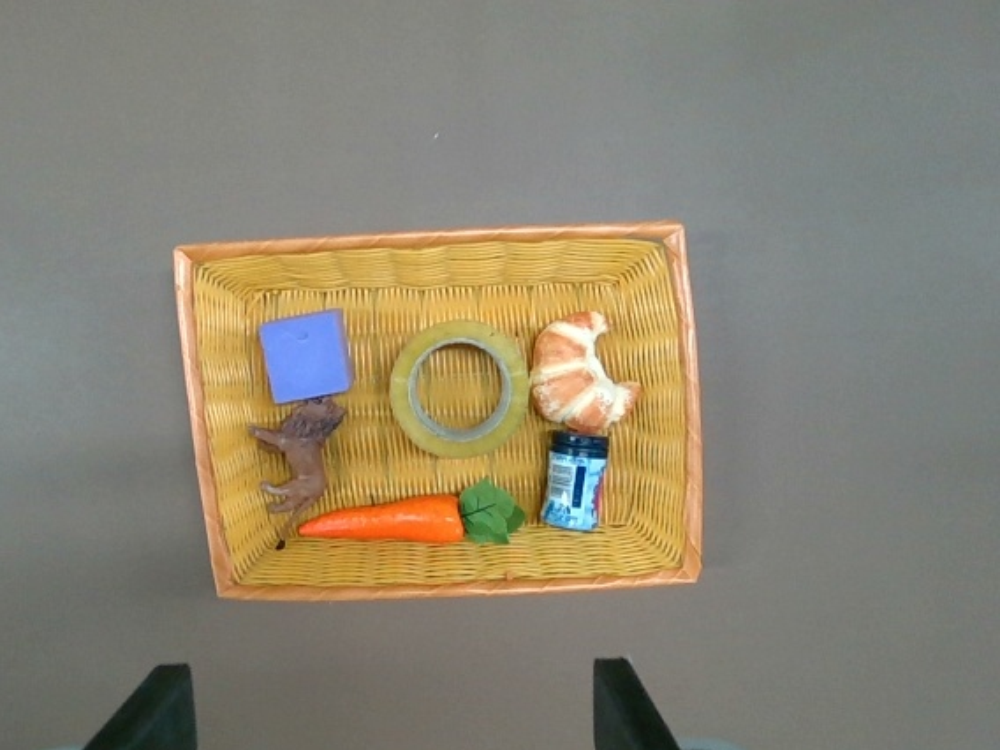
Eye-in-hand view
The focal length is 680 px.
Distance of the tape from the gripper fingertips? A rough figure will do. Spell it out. Four hundred six millimetres
